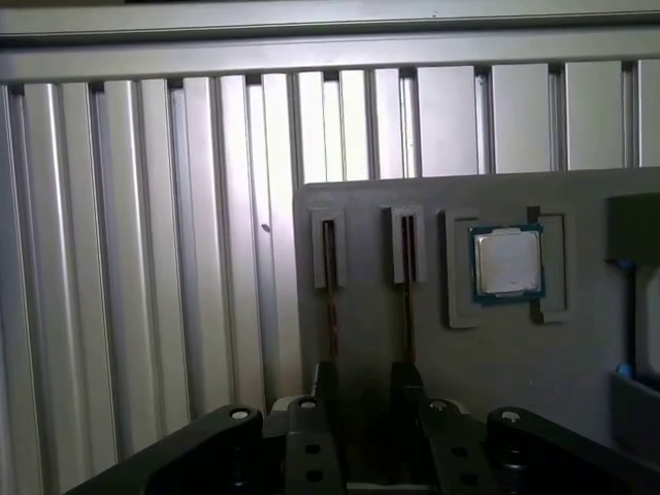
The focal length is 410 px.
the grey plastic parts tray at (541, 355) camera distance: 21.1 cm.
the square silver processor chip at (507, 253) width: 3.3 cm.
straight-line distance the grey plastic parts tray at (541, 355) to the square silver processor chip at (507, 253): 6.1 cm.
